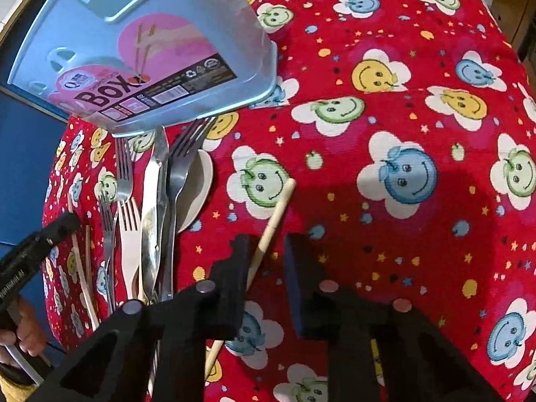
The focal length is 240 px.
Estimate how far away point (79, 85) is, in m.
0.120
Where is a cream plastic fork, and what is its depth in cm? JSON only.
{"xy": [130, 233], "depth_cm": 16.0}
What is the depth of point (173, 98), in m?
0.154
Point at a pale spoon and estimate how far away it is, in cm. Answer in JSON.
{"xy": [198, 182], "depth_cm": 14.6}
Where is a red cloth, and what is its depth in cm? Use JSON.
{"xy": [403, 102], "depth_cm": 10.9}
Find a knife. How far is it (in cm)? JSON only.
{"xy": [155, 190], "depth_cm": 14.8}
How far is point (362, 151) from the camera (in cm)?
11.0
